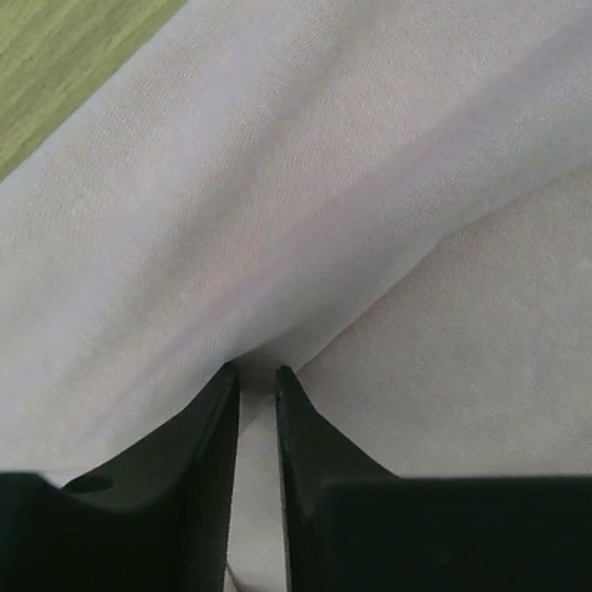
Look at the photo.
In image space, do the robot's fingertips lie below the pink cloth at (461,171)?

Yes

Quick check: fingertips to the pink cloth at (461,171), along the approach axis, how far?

Approximately 23 mm

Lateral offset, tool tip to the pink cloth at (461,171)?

48 mm to the right

